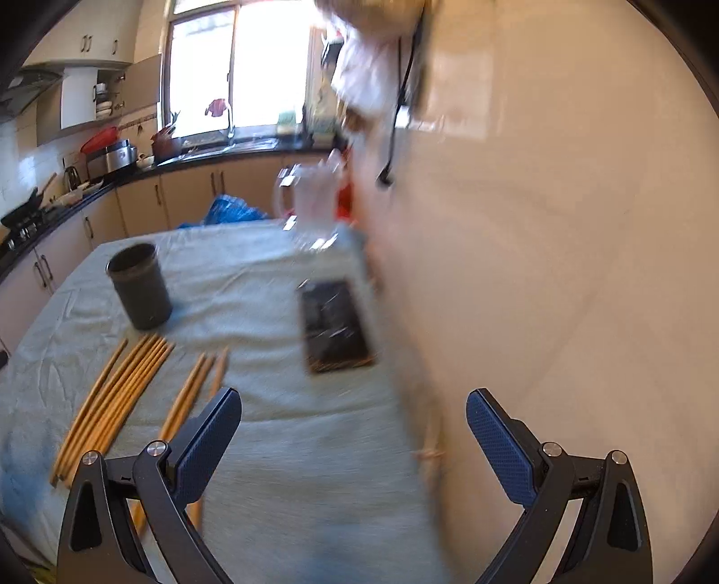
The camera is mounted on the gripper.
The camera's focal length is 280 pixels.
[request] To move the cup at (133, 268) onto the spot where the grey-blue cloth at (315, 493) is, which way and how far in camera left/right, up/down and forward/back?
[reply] Right: 23.2 centimetres, down: 19.4 centimetres, back: 6.6 centimetres
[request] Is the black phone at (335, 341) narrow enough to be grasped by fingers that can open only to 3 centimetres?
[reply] No
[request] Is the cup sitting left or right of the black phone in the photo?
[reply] Left
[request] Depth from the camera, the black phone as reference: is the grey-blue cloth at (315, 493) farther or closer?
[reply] Closer
